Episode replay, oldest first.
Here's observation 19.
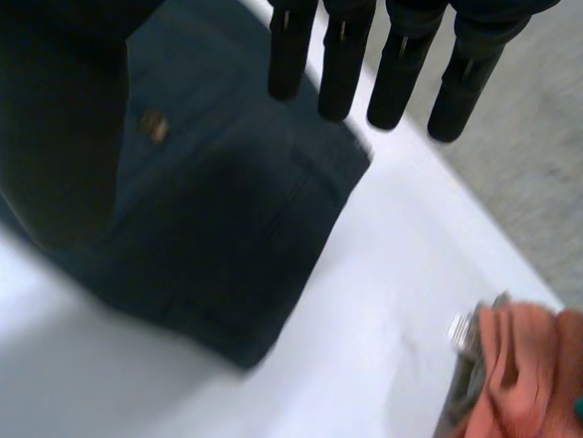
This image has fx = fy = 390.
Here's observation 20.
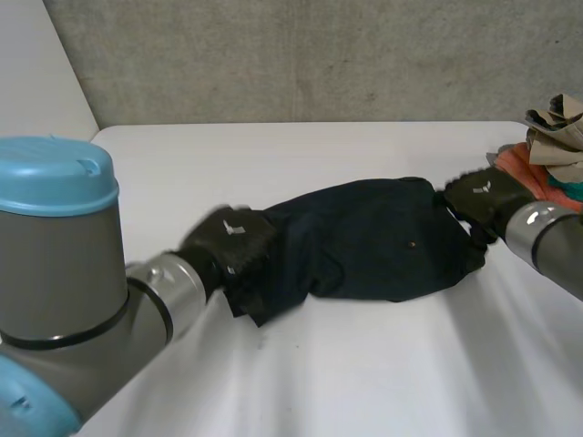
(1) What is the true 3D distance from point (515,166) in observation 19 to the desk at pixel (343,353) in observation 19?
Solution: 46.2 cm
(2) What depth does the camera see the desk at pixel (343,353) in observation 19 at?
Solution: 27.2 cm
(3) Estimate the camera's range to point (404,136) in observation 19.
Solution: 58.4 cm
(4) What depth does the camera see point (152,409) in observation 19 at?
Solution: 18.0 cm
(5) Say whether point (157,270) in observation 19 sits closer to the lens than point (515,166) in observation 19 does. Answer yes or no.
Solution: Yes
